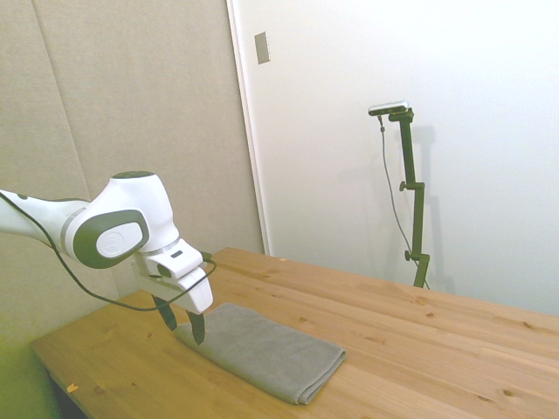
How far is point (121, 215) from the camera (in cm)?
52.9
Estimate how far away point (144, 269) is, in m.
0.612
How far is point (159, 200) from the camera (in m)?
0.583
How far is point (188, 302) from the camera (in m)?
0.615
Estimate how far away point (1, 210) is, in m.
0.502
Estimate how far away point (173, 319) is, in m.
0.731
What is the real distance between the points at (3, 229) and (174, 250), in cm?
24.8
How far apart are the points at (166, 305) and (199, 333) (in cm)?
9.8
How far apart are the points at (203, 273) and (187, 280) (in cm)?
3.2
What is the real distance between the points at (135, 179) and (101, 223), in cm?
8.9
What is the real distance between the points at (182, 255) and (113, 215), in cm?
13.6
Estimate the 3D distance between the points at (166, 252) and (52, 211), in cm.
19.1
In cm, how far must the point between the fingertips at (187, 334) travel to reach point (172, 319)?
4.7
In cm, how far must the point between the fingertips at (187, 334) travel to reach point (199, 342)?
4.8
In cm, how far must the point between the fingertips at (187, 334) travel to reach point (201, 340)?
4.8
